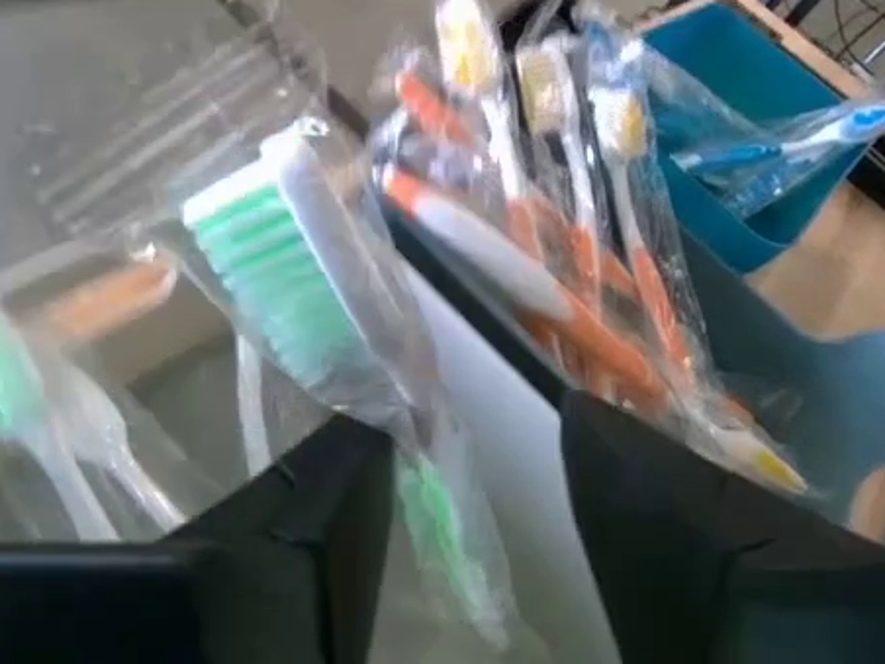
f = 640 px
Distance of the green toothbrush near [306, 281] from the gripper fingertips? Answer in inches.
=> 1.5
